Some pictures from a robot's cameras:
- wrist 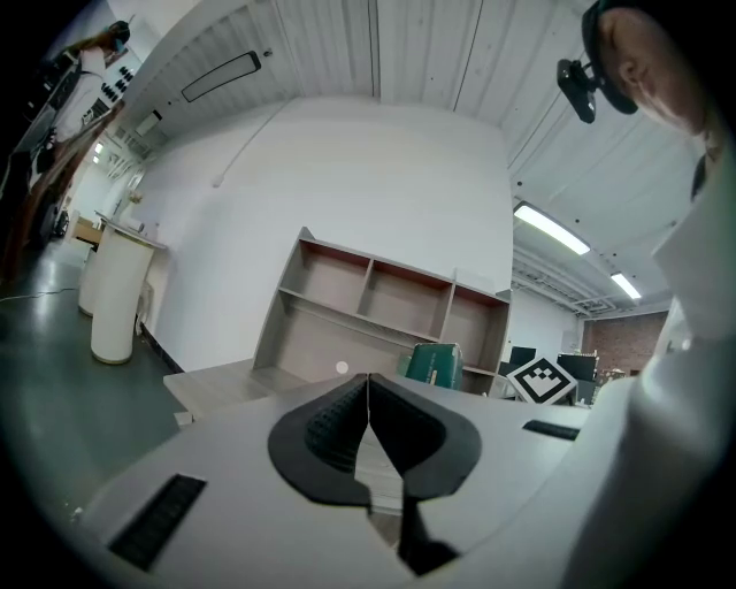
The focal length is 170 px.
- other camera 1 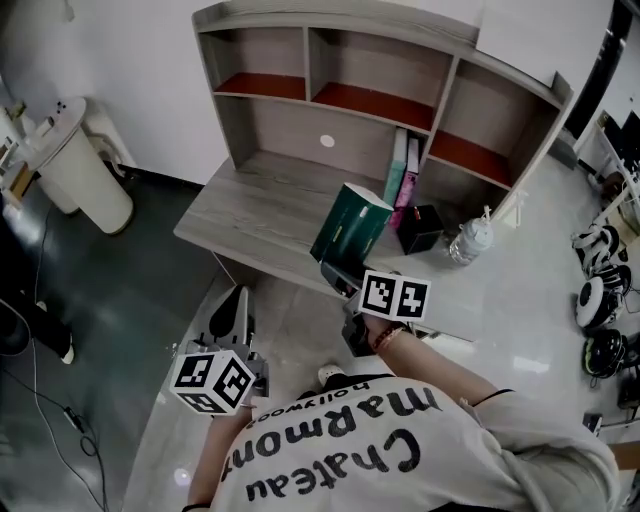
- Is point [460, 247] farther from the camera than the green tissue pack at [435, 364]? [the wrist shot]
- yes
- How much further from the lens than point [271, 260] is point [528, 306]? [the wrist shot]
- 2.441 m
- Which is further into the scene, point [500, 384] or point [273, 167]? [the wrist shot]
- point [500, 384]
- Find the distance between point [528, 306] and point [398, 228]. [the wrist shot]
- 4.406 m
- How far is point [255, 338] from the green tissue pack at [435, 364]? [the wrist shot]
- 0.790 m
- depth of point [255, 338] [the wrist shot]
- 0.724 m
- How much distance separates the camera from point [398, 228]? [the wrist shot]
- 0.787 m
